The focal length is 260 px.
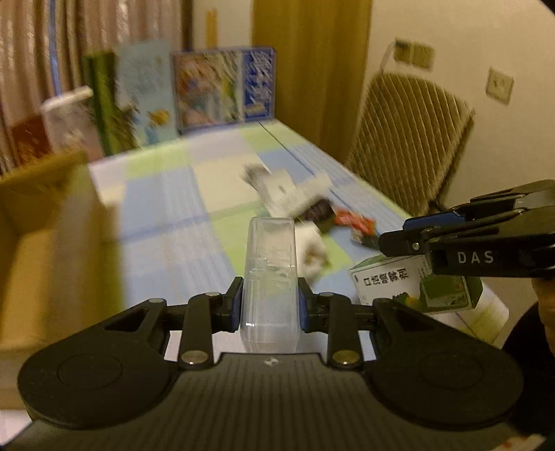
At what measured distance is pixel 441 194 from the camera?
2.533 feet

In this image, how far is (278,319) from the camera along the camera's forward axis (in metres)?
0.122

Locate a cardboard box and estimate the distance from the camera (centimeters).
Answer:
[52,243], 15.7 centimeters

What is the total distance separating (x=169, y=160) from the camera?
544mm

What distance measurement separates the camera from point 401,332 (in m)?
0.067

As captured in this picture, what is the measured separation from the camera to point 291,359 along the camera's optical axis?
6.1cm

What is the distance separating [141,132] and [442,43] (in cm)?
95.8

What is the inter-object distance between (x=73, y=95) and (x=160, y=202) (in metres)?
0.389

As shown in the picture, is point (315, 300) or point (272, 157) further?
point (272, 157)

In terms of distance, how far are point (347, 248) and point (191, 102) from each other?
0.540 meters

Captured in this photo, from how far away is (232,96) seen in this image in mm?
648

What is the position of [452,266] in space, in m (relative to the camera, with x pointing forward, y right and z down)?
(0.115, 0.099, 0.026)

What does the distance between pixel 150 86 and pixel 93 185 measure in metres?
0.304

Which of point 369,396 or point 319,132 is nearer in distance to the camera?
point 369,396

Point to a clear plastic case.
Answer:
(269, 271)

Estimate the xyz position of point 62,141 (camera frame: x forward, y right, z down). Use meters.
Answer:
(0.452, -0.505, -0.190)

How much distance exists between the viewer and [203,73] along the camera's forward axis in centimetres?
57.8

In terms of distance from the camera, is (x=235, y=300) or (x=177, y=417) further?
(x=235, y=300)

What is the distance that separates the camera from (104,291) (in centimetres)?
27.7
